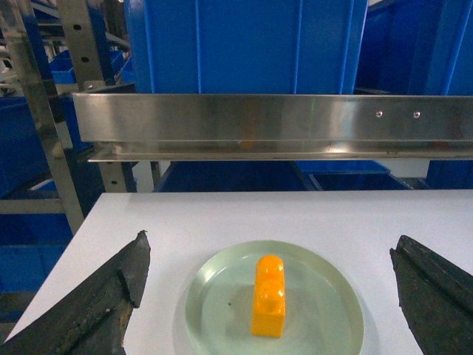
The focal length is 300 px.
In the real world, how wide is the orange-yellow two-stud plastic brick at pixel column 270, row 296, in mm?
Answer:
29 mm
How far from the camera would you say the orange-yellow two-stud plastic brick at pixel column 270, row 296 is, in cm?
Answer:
27.7 cm
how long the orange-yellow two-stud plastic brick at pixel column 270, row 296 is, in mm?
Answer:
78 mm
